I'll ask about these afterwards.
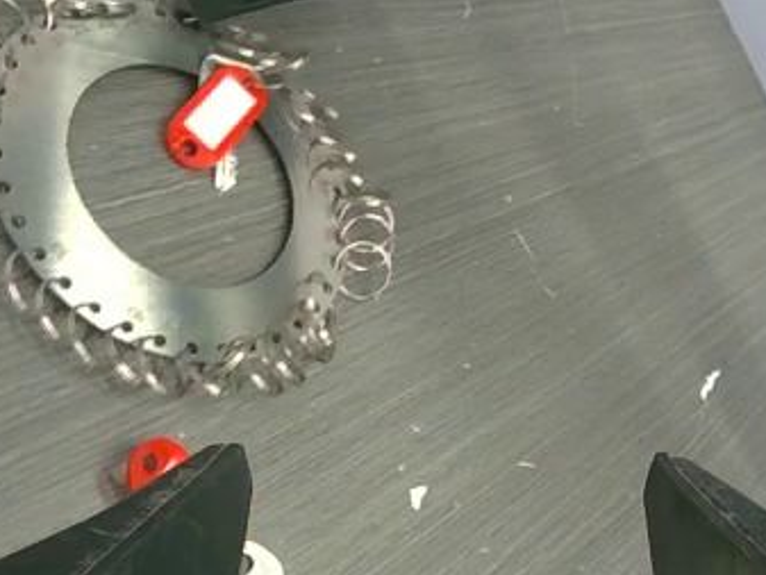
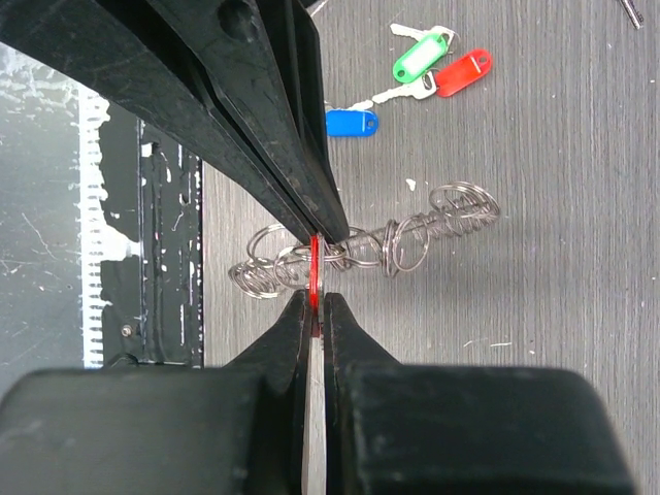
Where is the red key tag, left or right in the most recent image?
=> right
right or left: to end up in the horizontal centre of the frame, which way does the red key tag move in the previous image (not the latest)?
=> right
